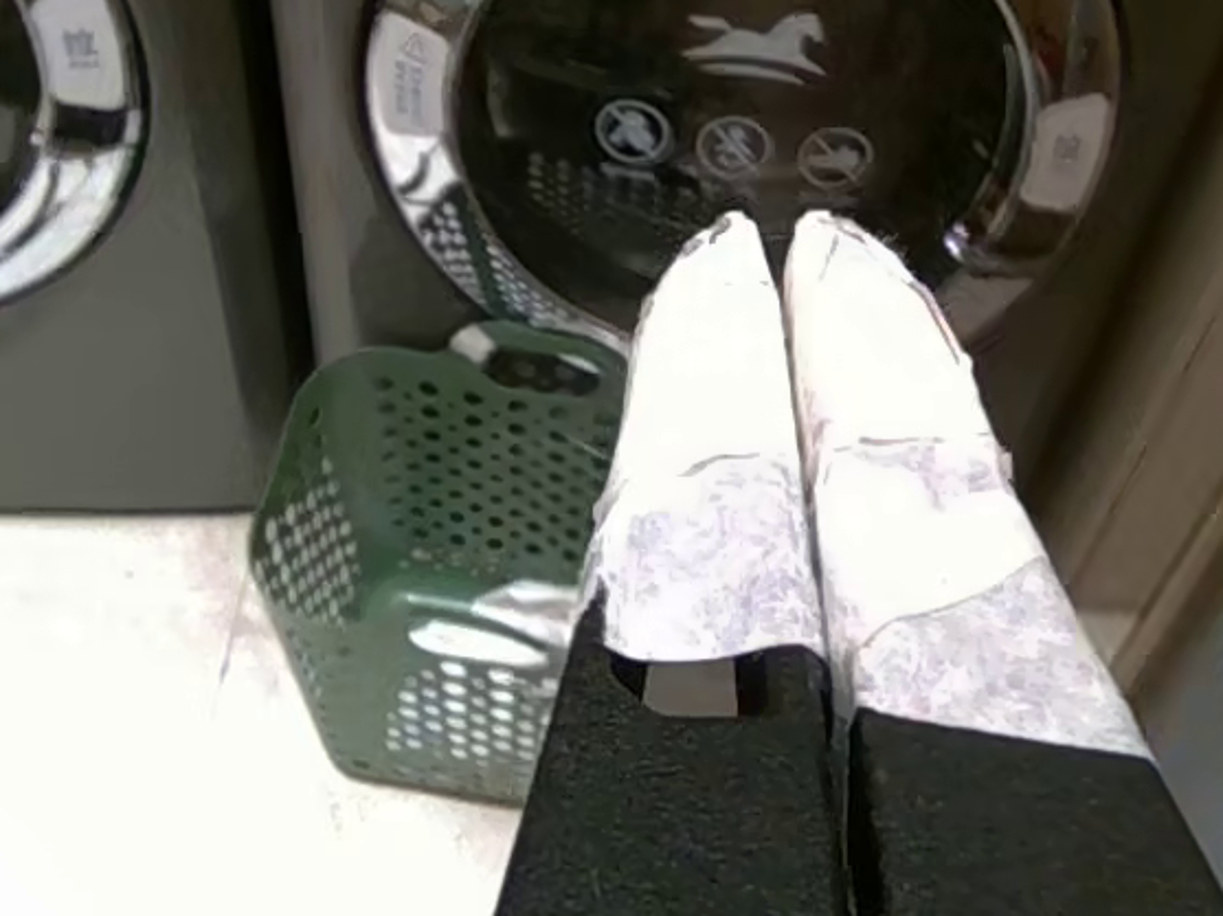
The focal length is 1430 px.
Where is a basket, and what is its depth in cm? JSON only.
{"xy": [424, 521], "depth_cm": 133.3}
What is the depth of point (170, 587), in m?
1.380
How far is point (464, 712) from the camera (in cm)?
114.3
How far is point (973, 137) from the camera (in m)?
1.025
